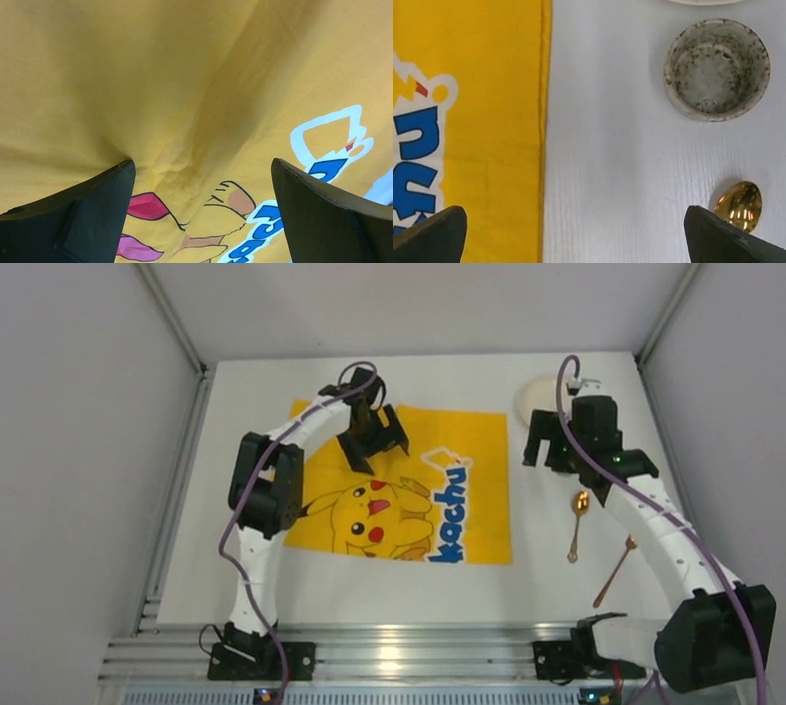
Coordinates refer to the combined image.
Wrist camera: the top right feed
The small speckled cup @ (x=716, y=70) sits 196mm from the gripper's fingertips.
